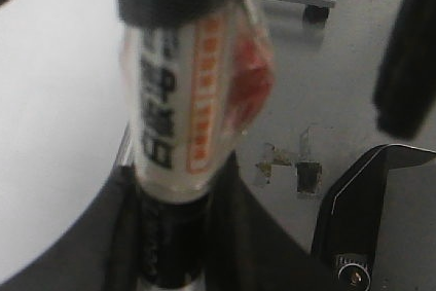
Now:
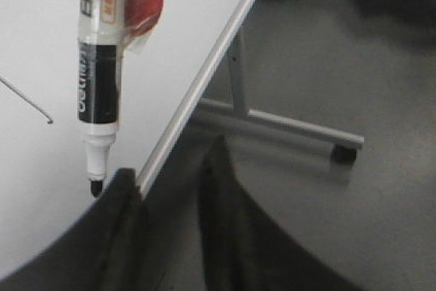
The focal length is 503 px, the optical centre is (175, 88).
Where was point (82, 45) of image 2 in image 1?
moved
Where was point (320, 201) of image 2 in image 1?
[296, 63]
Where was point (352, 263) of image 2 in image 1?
[329, 119]
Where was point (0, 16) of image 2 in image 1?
out of view
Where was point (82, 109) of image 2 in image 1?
moved
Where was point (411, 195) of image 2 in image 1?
[383, 45]
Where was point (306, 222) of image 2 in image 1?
[284, 86]
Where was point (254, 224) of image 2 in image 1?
on the gripper
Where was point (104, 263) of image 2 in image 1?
on the gripper
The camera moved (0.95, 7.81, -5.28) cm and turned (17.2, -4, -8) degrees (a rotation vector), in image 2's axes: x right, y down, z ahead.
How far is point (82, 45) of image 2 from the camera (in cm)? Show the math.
In image 1: it moved, so can't triangulate
Depth by eye ≈ 16.0 cm
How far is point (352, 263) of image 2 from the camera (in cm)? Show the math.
In image 1: (329, 119)
Lens distortion: small
Without the rotation = (329, 119) rotated by (-17.2, 4, 8) degrees = (364, 308)
Shift in y = 308 − 263 = 45 px
Pixels from centre = 308 − 88 = 220 px
Depth = (focal length × move down − pixels from centre × move ahead) / shift = (503 × 7.81 − 220 × (-5.28)) / 45 = (3928.43 − (-1161.6)) / 45 = 5090.03 / 45 = 113.1 cm
